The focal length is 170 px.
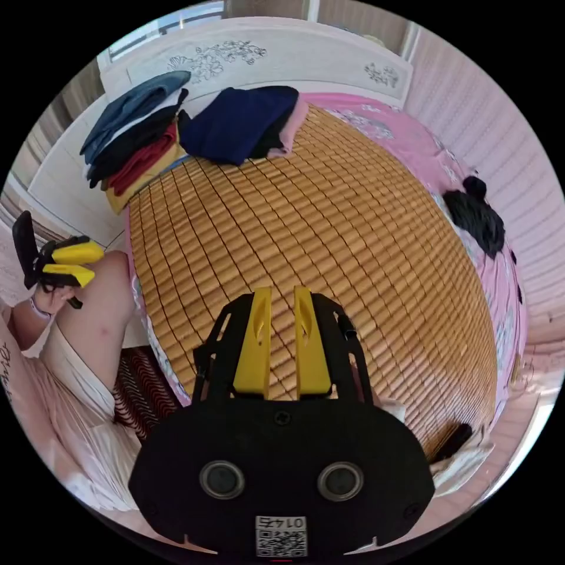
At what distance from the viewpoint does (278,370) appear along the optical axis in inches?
9.25

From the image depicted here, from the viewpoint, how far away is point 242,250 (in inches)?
11.14

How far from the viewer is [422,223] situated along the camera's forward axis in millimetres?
328

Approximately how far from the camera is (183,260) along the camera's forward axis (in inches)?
10.89

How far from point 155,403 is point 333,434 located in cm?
52.0

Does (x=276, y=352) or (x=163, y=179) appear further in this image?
(x=163, y=179)

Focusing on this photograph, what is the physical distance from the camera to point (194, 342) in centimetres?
24.3

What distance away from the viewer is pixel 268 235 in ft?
0.96

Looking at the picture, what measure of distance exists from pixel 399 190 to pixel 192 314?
1.896 ft

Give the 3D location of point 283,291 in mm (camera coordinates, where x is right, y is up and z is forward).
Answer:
(1, -6, 267)

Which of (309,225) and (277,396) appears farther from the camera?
(309,225)

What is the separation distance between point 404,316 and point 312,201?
29.5 cm

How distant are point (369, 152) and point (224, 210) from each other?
484mm

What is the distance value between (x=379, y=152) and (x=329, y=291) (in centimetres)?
53.4

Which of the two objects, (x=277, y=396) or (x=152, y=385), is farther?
(x=152, y=385)

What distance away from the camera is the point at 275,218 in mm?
302

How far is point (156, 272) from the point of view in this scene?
27.0 centimetres

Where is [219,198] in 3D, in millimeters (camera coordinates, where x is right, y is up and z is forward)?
(-136, 189, 309)

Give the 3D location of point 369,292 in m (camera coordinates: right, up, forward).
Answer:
(0.155, -0.008, 0.276)

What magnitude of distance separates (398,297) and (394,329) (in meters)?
0.06

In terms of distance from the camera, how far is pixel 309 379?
6.1 cm
